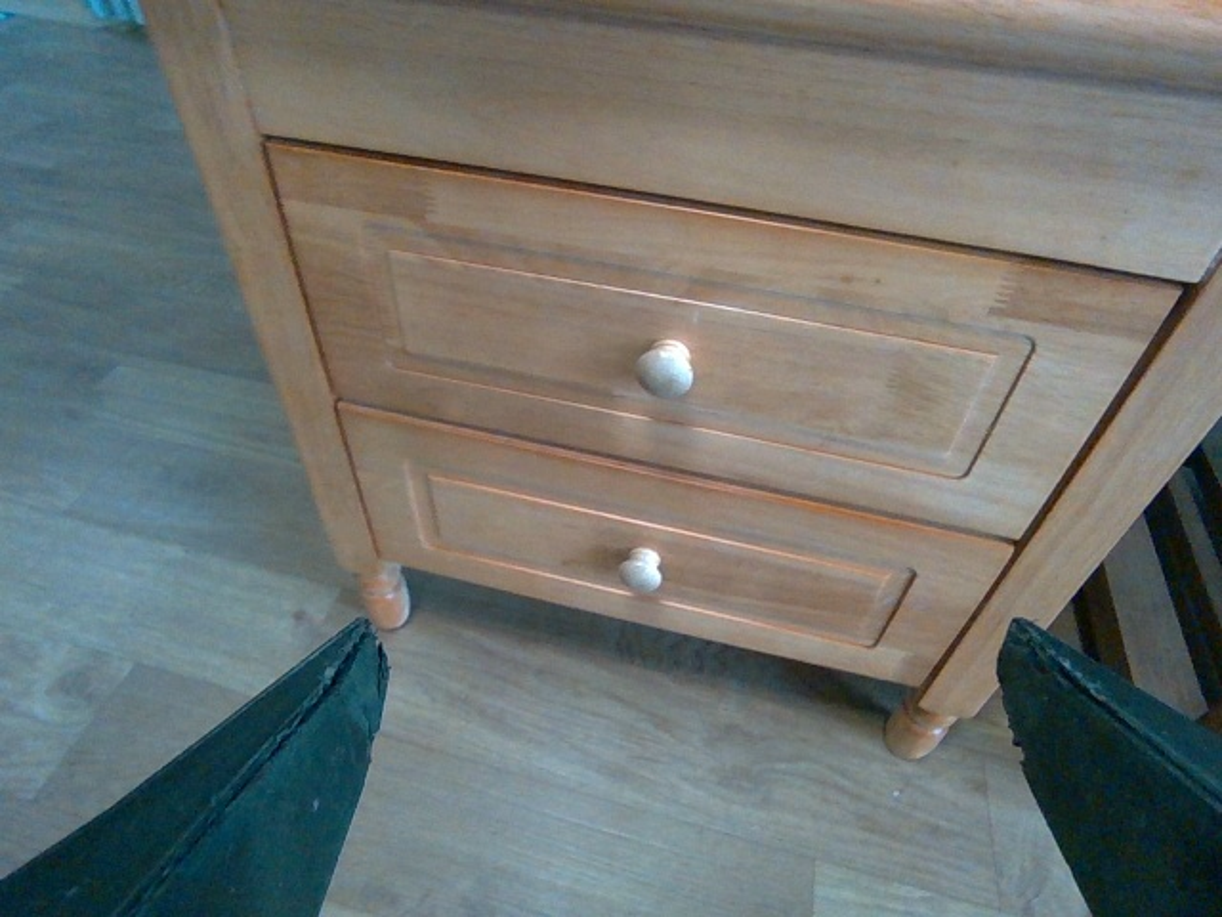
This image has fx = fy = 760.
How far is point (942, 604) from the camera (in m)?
0.421
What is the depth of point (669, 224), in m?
0.304
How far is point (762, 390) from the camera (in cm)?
34.9
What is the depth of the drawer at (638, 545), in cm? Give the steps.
Physical size ≈ 36.8 cm
Opposite edges: (361, 487), (966, 615)
Apparent size = √((966 − 361)² + (615 − 487)²) = 618 px
Distance from the camera = focal length × physical size / apparent size = 760 × 36.8 / 618 = 45.3 cm
